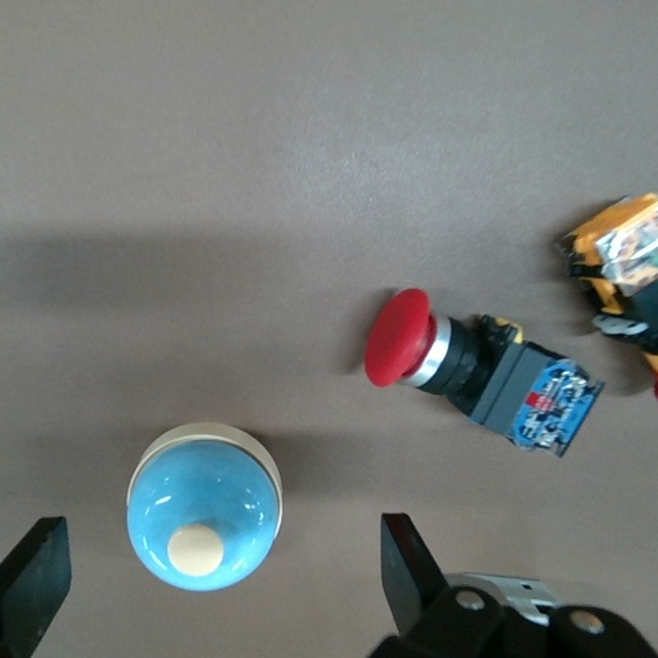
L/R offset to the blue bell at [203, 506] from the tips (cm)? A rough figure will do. 1 cm to the left
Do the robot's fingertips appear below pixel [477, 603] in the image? no
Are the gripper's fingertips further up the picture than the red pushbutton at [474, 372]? no
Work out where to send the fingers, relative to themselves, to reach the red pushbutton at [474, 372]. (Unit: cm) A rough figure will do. 9 cm to the right / 4 cm up / 3 cm forward
